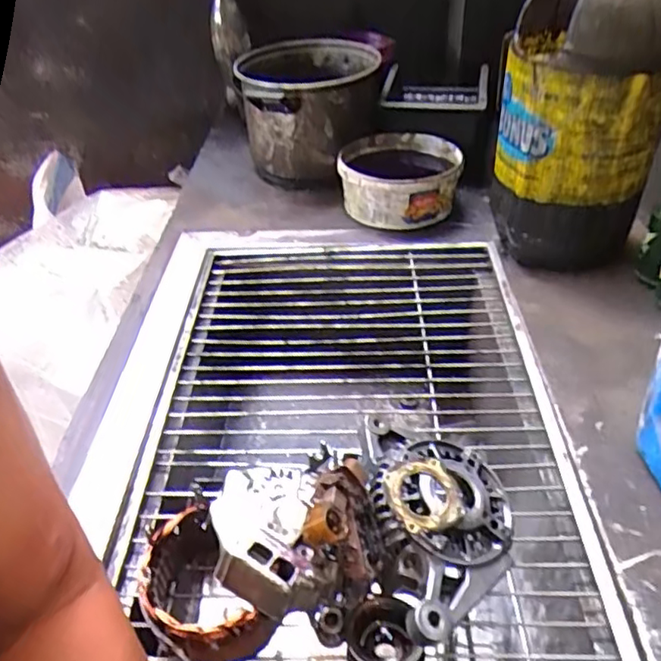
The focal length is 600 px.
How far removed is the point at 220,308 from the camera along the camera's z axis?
80.9 centimetres

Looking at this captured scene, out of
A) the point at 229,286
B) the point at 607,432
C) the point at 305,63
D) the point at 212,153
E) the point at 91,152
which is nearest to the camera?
the point at 607,432

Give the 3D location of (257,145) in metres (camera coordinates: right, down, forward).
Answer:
(-0.125, -0.316, 1.021)

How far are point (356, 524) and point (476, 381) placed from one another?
0.964ft

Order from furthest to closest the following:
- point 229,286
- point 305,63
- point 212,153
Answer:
point 212,153
point 305,63
point 229,286

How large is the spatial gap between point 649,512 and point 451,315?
0.33 metres

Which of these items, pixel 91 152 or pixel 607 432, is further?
pixel 91 152

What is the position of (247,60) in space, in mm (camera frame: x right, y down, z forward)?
(-147, -480, 1065)

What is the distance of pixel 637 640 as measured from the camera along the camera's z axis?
459 millimetres

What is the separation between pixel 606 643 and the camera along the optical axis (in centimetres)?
48.2

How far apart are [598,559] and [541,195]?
0.43 m

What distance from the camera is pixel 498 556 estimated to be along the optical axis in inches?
18.01

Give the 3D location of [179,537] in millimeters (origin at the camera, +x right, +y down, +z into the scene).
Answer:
(-126, 173, 499)

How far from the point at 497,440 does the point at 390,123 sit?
1.974 feet

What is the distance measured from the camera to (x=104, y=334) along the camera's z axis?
1011 mm

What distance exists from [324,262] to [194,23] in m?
0.75

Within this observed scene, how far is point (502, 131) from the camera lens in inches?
29.96

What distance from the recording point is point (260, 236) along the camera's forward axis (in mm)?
932

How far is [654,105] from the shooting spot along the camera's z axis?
642 mm

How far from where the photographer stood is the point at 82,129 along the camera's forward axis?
1451 millimetres

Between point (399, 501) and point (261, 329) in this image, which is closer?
point (399, 501)

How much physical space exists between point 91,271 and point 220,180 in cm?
31.5

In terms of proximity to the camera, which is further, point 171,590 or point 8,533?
point 171,590
